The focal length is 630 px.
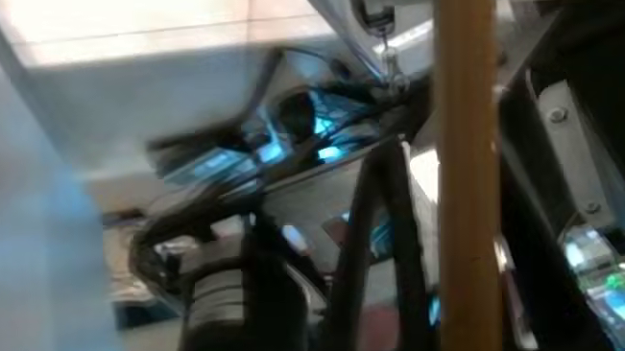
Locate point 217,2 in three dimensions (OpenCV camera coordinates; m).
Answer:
(-0.152, -0.283, 1.042)

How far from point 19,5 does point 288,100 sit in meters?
0.580

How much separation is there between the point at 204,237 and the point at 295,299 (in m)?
0.078

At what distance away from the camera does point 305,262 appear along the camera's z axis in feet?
1.485

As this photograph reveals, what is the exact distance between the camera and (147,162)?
1.555 metres

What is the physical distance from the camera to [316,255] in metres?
0.457

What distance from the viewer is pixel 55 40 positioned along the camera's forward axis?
1.049 m

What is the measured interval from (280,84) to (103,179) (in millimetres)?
566

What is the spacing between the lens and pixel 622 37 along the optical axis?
0.337 metres

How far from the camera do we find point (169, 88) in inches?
49.70

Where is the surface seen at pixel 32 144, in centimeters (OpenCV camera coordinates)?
(-42.2, -4.7, 99.6)

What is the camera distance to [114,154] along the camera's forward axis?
149.2 centimetres

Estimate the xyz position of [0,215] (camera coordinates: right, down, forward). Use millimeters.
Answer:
(-366, 48, 778)

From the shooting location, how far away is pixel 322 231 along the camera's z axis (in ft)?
1.455

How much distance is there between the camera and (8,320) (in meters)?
0.716

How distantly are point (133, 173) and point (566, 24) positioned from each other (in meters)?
1.377
